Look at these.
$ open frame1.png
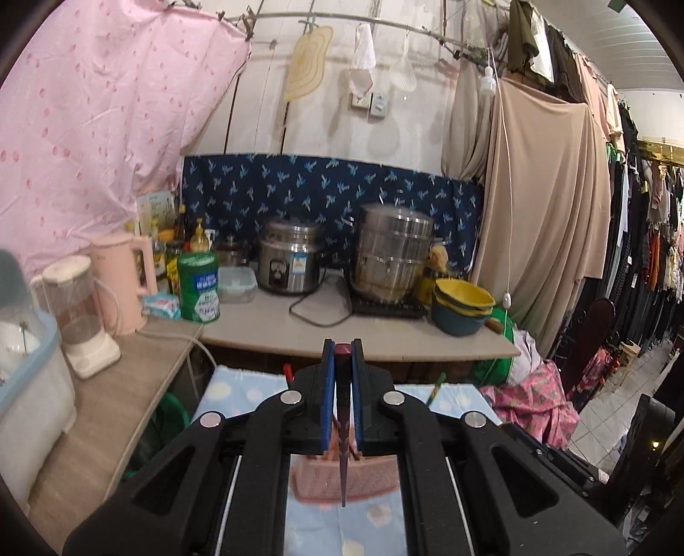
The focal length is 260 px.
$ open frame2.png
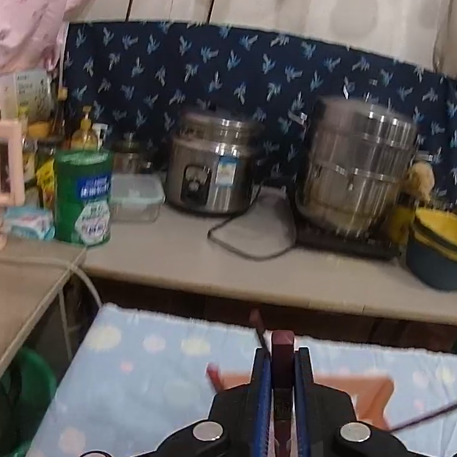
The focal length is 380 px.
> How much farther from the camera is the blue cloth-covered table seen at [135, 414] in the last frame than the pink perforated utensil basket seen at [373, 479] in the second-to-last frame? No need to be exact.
12 cm
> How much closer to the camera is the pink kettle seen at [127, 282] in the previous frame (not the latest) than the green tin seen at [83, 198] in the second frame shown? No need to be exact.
16 cm
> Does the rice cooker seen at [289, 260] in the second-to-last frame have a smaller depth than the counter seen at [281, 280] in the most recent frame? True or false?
false
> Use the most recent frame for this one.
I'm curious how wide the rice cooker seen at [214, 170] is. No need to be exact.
about 22 cm
